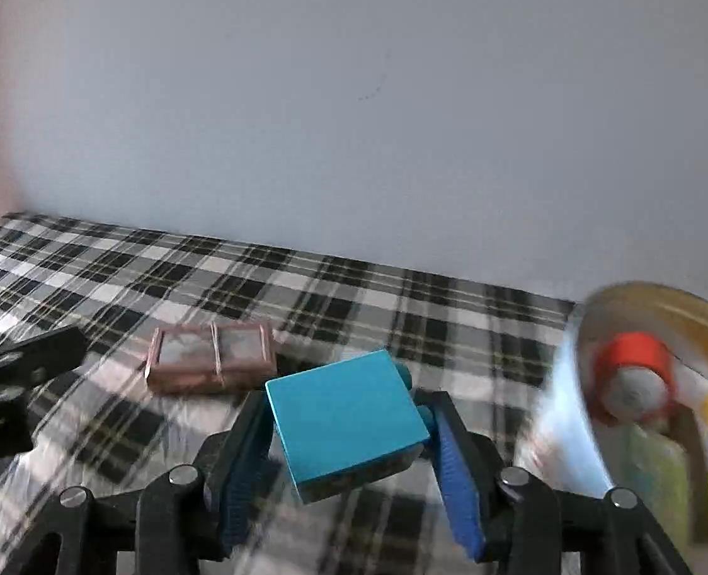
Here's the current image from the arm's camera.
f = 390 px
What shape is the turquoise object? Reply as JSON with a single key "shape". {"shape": "rectangular box"}
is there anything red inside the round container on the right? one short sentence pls Yes, there's a red round item inside it.
Straight-line distance, the red tape roll near 635,371 to the spot at 467,71 (centimeters)? 21.5
the red tape roll near 635,371 vs the spot at 467,71, which is further away spot at 467,71
12 cm — is the spot at 110,559 closer than that to the camera? True or false? True.
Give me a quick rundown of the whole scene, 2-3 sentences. A black gripper with blue finger pads is at a turquoise box over a black and white plaid cloth. A small pinkish-brown box with pale panels on top sits behind it, and a round container with a few items inside is on the right. The background is a plain grey-blue wall.
